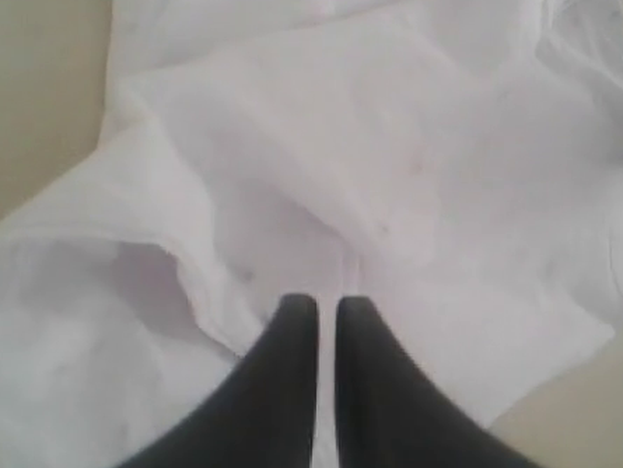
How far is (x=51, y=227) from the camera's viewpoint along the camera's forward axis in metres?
0.209

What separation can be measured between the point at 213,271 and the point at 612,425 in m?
0.285

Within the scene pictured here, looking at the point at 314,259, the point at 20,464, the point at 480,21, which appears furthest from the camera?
the point at 480,21

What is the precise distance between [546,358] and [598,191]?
12.0cm

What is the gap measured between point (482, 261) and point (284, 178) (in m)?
0.125

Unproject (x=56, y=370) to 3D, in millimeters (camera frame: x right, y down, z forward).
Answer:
(-75, 40, 212)

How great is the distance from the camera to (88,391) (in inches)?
8.43

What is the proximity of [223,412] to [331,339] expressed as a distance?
0.031 meters

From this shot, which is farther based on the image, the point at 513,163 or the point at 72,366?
the point at 513,163

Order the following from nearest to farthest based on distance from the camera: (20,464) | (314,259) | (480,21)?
1. (20,464)
2. (314,259)
3. (480,21)

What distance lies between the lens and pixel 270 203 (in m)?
0.270

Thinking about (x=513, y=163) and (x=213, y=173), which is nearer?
(x=213, y=173)

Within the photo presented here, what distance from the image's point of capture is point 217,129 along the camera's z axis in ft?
0.850

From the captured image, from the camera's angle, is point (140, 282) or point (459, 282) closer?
point (140, 282)

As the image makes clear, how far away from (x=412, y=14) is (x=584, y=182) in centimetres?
15.9

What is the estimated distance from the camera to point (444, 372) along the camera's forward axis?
0.311 metres

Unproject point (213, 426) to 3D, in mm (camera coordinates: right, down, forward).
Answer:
(-11, 21, 79)

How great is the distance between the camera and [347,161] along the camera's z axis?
299mm

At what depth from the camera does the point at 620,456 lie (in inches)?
16.11

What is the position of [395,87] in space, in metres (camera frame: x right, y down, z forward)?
(0.041, -0.071, 0.328)

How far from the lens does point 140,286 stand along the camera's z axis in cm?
22.9

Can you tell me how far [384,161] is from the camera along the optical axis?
31.6cm

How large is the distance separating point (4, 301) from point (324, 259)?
120 mm
